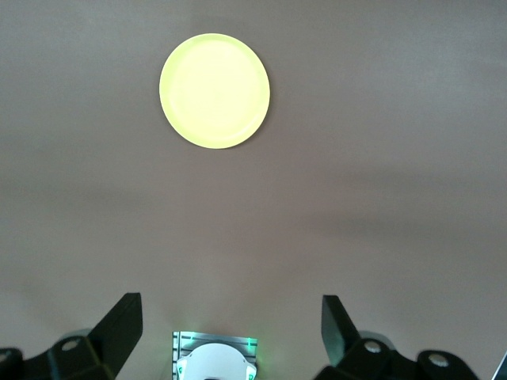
Prompt: For a two-finger grasp, how wide is the yellow plate (mm)?
Response: 183 millimeters

